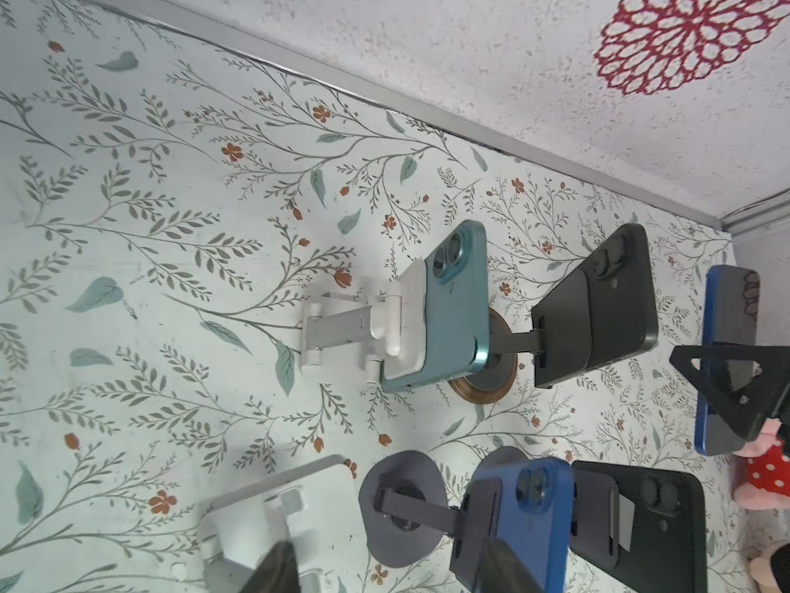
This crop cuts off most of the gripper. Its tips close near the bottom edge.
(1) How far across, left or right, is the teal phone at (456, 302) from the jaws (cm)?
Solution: 3.3 centimeters right
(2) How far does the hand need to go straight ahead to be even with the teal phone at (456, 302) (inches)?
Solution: approximately 4.8 inches
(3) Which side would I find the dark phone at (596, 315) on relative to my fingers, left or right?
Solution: right
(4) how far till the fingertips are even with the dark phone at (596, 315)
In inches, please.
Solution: approximately 6.5 inches
